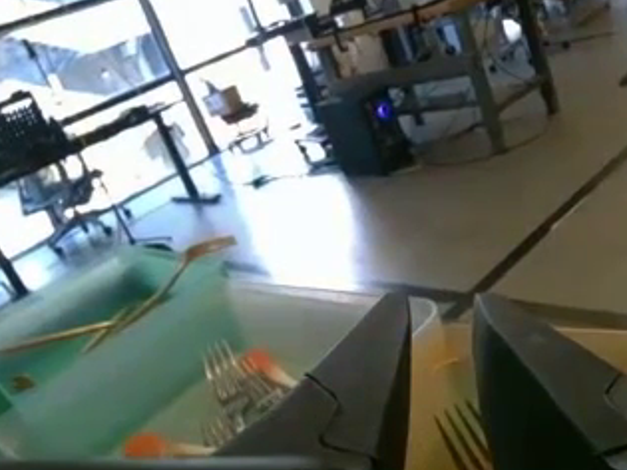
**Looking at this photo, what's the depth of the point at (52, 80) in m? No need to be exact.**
4.7

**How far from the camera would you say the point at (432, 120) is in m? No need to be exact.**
3.9

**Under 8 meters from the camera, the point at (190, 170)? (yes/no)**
Yes.

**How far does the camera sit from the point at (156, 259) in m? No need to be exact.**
0.7

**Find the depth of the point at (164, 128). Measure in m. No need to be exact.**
4.5

